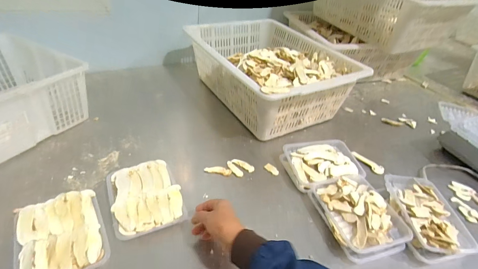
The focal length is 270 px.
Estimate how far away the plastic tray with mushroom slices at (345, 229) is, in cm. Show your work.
Edges: (336, 178), (387, 256)
Physical span: about 20.2 cm
Span in the image = sqrt((387 - 336)^2 + (256 - 178)^2) = 93 px
Depth = focal length * physical span / span in the image = 270 * 20.2 / 93 = 58.6 cm
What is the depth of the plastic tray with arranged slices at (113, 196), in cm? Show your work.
Edges: (113, 231), (186, 206)
Physical span: about 16.5 cm
Span in the image = sqrt((186 - 113)^2 + (231 - 206)^2) = 77 px
Depth = focal length * physical span / span in the image = 270 * 16.5 / 77 = 57.9 cm
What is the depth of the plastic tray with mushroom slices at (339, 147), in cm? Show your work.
Edges: (279, 157), (366, 175)
Physical span: about 23.2 cm
Span in the image = sqrt((366 - 279)^2 + (175 - 157)^2) = 89 px
Depth = focal length * physical span / span in the image = 270 * 23.2 / 89 = 70.4 cm
